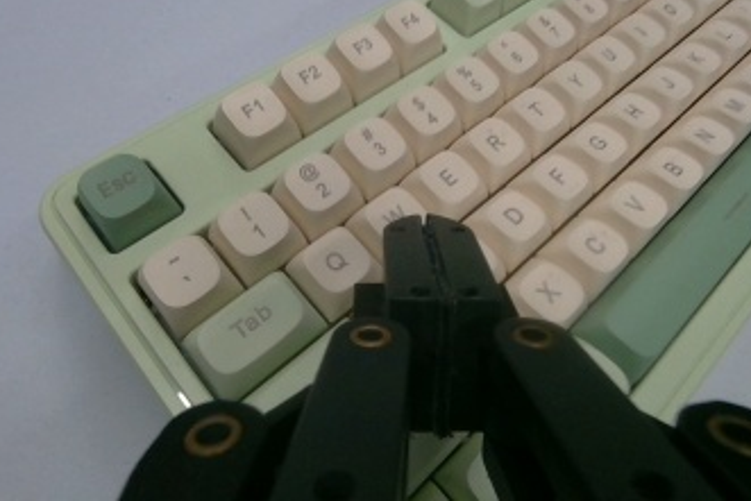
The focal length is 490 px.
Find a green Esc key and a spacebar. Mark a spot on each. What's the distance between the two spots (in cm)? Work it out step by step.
Green Esc key: pixel (125, 200), depth ~ 11.3 cm
Spacebar: pixel (631, 325), depth ~ 11.4 cm
Difference across the image ~ 12.1 cm
Depth difference = 11.4 - 11.3 = 0.1 cm
Total distance = sqrt(difference across the image**2 + depth difference**2) = sqrt(12.1**2 + 0.1**2) = 12.1 cm
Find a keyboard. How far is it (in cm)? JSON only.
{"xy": [593, 105], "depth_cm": 15.0}
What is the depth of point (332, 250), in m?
0.116
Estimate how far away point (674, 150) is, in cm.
14.1
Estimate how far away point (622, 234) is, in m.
0.126
